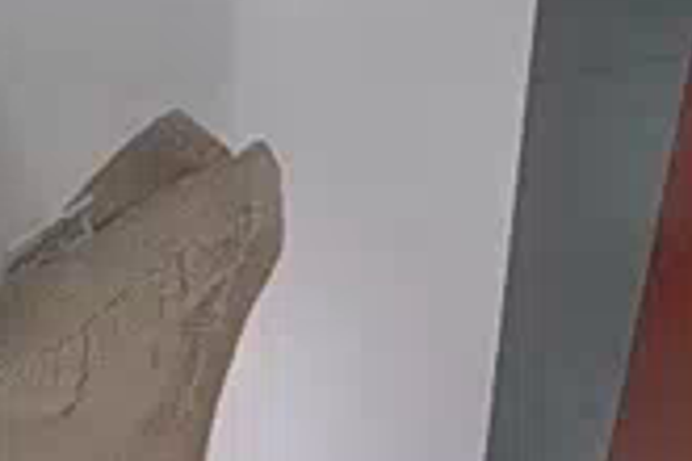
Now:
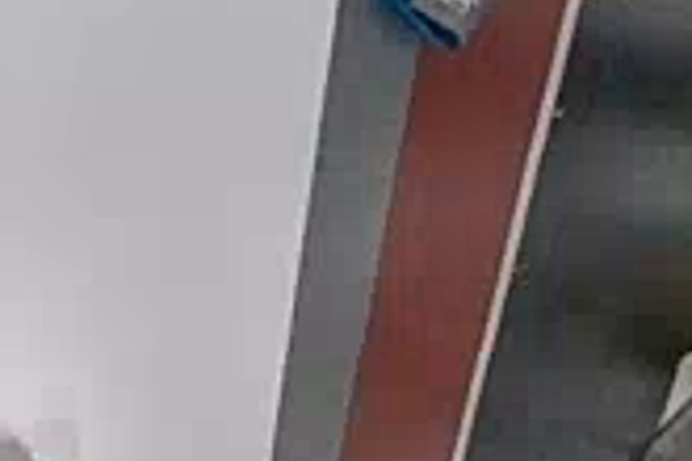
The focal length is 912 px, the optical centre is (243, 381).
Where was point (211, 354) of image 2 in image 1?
out of view
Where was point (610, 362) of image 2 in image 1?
out of view
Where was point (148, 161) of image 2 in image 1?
[291, 346]
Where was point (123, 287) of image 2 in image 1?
out of view
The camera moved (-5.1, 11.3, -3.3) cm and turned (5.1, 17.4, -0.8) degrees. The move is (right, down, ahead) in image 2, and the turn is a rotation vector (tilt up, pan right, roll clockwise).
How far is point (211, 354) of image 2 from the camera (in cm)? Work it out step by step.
Same point in image 1: out of view, so can't triangulate
Depth ≈ 47.7 cm
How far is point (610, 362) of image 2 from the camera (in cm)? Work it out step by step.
Same point in image 1: out of view, so can't triangulate
Depth ≈ 439.2 cm
